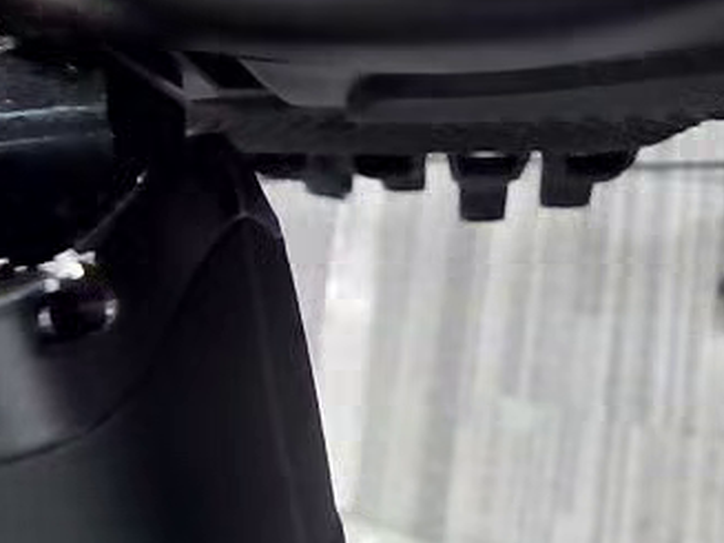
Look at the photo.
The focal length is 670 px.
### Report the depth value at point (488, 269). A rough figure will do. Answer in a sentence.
The range from the camera to point (488, 269) is 65 centimetres.

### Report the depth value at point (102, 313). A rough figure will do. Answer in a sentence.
The range from the camera to point (102, 313) is 5 centimetres.

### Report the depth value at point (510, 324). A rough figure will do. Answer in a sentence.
The range from the camera to point (510, 324) is 64 centimetres.

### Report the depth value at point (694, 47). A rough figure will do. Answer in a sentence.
The range from the camera to point (694, 47) is 6 centimetres.

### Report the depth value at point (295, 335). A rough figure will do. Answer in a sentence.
The range from the camera to point (295, 335) is 7 centimetres.

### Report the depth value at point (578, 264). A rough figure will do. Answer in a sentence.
The range from the camera to point (578, 264) is 62 centimetres.

